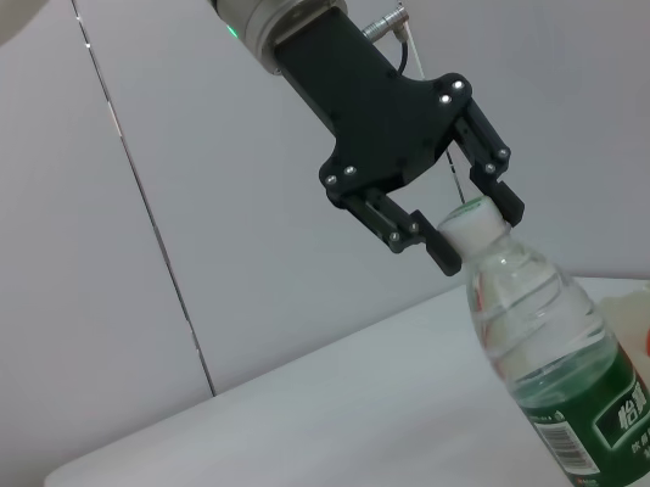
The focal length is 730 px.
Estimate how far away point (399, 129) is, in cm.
36.6
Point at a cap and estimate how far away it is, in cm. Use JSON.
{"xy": [475, 224], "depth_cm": 35.6}
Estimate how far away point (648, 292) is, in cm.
55.6
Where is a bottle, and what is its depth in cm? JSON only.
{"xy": [564, 365], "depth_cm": 33.1}
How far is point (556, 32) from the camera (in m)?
0.779
